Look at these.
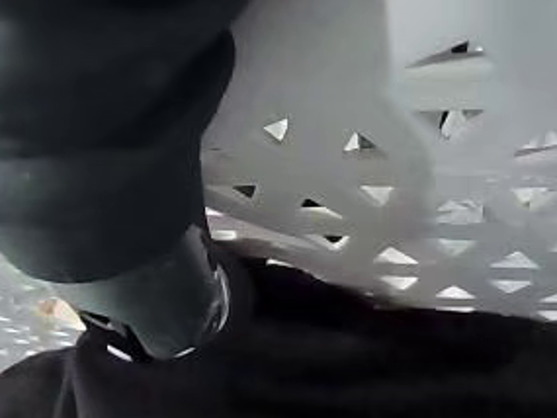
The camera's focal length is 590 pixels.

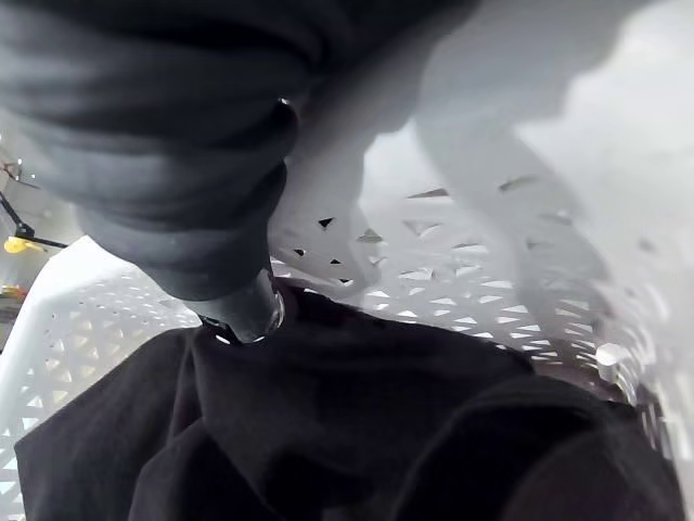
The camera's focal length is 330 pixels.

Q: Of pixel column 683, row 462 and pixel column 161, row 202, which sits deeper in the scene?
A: pixel column 683, row 462
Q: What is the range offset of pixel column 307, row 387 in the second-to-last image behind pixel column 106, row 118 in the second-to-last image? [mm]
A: 55 millimetres
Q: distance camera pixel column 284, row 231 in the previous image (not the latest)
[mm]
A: 113 millimetres
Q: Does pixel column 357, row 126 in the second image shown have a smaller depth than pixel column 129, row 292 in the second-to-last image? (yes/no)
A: yes
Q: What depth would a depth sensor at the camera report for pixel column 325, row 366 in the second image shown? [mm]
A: 119 millimetres
